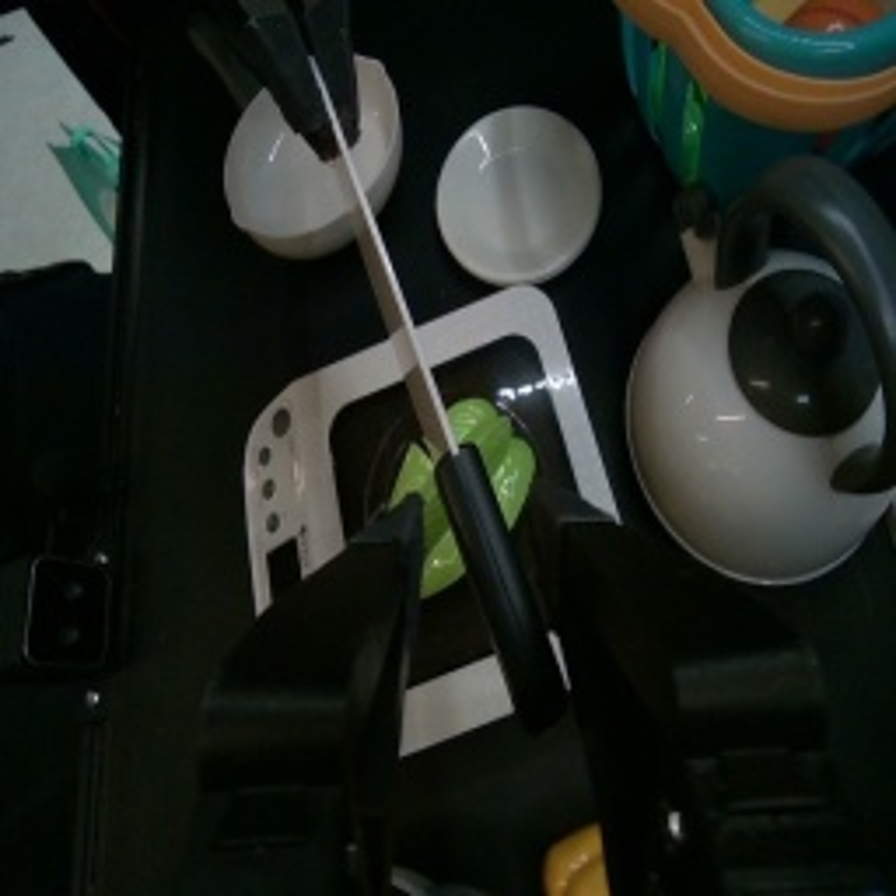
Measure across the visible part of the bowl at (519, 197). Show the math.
Real size ≈ 10.2 cm
Edge pixels: (439, 196), (600, 196)
Apparent size = 600 - 439 = 161 px
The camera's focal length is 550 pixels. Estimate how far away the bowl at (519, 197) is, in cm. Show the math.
Distance from the camera = focal length · real size / apparent size = 550 · 10.2 / 161 = 34.8 cm
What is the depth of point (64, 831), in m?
0.290
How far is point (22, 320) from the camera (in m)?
0.545
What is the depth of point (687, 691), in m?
0.070
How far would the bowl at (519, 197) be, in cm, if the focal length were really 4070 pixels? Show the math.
Distance from the camera = focal length · real size / apparent size = 4070 · 10.2 / 161 = 257.9 cm
